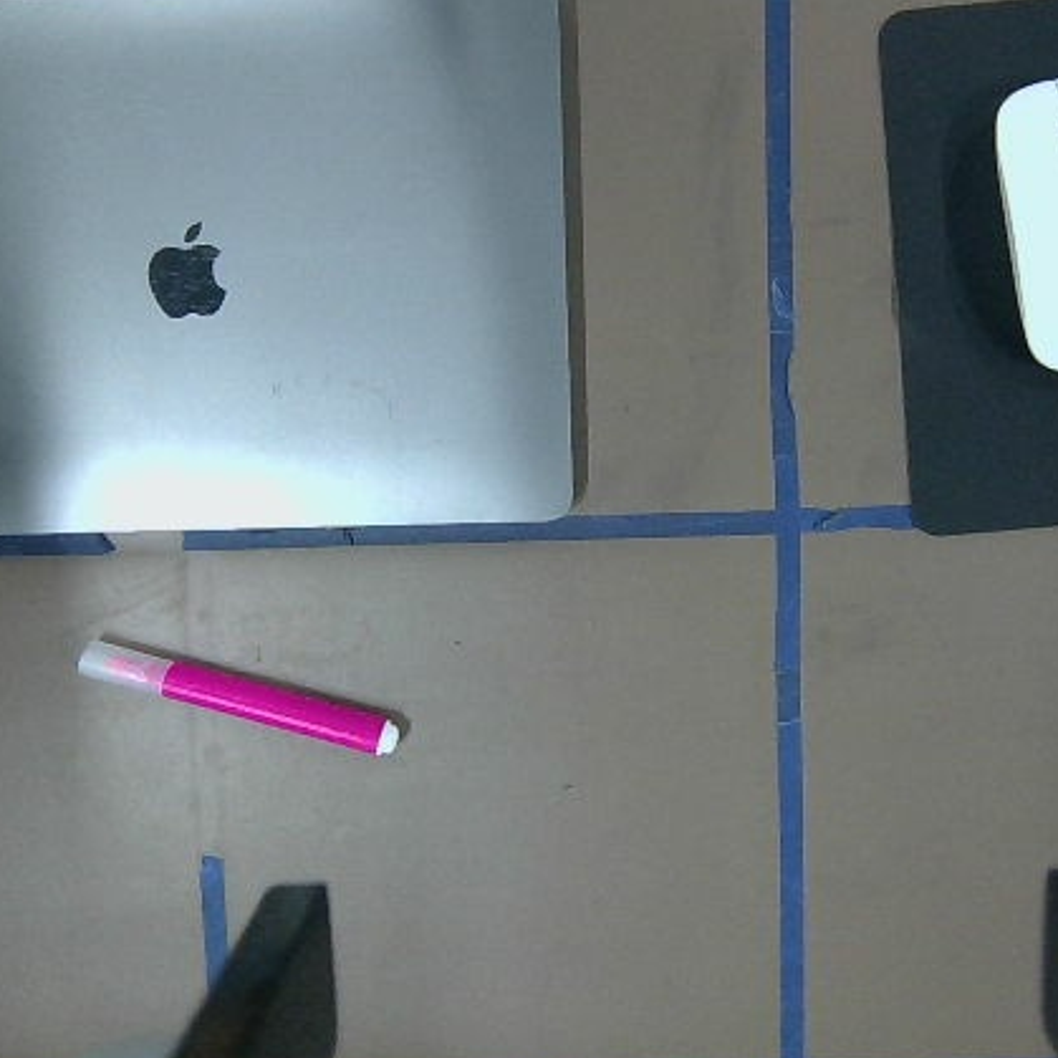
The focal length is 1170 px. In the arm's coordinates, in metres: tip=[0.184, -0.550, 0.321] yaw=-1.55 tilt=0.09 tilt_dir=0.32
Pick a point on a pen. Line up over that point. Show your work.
Pen: at (193, 683)
Going straight down, the gripper lands at: (646, 597)
Error right in the picture ≈ -0.189 m
Error up in the picture ≈ -0.031 m
Picture right, in the arm's axes = (cos(yaw), sin(yaw)) = (cos(-1.55), sin(-1.55)) = (0.021, -1.000)
Picture up, in the arm's axes = (-sin(yaw), cos(yaw)) = (1.000, 0.021)
Move = error right · picture right + error up · picture up = -0.189 · (0.021, -1.000) + (-0.031) · (1.000, 0.021) = (-0.035, 0.188) m
Target = tip + move = (0.184, -0.550) + (-0.035, 0.188) = (0.149, -0.362) m
Length of the move = √((-0.035)² + 0.188²) = 0.191 m
Lined up already (within 0.02 m)? 0.191 ≥ 0.02, so no
